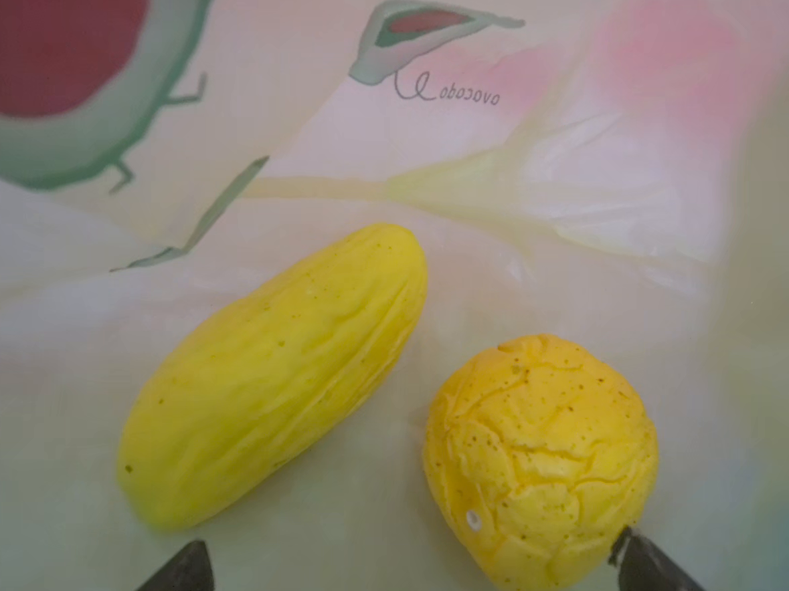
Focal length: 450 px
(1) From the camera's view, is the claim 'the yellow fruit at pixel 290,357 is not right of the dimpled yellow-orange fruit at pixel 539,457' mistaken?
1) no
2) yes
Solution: 1) no
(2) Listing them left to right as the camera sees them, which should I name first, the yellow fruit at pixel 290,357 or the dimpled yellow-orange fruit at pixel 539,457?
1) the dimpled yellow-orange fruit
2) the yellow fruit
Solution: 2) the yellow fruit
